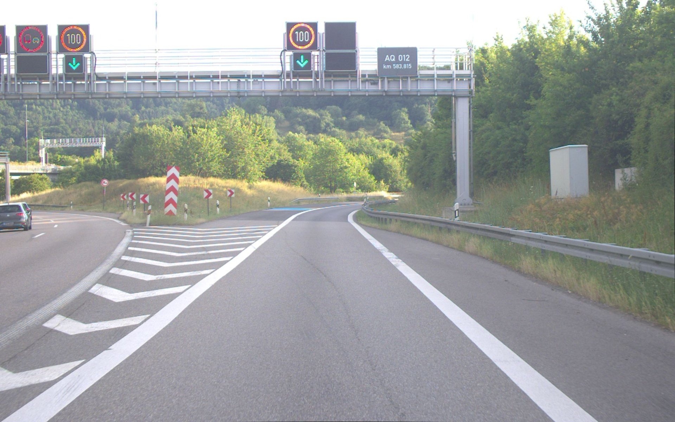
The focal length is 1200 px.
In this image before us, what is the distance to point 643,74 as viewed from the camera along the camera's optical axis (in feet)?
141

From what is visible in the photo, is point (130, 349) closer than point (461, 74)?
Yes

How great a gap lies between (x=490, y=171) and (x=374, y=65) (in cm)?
1171

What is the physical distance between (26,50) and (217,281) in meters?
33.1

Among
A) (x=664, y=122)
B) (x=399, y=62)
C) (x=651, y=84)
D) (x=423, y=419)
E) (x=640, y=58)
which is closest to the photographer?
(x=423, y=419)

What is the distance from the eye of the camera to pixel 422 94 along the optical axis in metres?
52.4

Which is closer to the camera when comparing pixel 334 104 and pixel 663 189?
pixel 663 189

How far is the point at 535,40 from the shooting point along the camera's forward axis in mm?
71505

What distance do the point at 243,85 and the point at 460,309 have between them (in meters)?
36.8

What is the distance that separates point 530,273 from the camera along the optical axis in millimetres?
24341

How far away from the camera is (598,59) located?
4590 cm

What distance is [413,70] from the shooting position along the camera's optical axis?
51987mm

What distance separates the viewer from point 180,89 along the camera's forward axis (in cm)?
5238

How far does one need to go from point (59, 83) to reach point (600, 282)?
123ft

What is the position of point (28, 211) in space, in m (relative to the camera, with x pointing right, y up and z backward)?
(-14.61, -0.23, -57.36)

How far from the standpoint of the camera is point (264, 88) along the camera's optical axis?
5239 centimetres

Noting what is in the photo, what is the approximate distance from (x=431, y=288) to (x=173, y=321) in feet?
22.3

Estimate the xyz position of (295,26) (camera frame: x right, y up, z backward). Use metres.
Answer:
(-1.69, 7.68, -51.60)

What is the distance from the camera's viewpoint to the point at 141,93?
52.3m

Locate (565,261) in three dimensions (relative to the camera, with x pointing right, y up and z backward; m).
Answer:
(4.37, -1.02, -22.84)

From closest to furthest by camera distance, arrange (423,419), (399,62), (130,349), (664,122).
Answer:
(423,419) → (130,349) → (664,122) → (399,62)

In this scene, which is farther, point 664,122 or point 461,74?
point 461,74

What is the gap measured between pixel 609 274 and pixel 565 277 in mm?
1406
